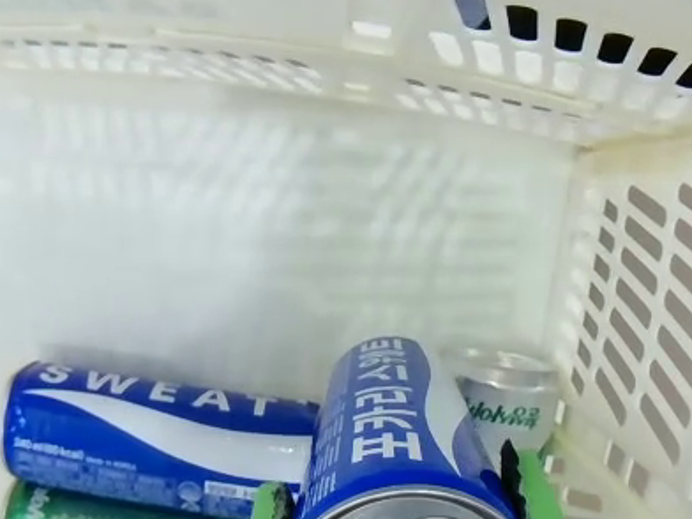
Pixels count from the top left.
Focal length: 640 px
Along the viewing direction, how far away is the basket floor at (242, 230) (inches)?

~10.8 inches

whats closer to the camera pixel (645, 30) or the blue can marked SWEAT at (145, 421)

pixel (645, 30)

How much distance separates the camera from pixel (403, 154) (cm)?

~27.4 centimetres

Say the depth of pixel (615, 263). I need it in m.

~0.233 metres

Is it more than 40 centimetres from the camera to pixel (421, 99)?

no

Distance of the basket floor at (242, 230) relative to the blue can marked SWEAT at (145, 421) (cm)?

~9.1 centimetres

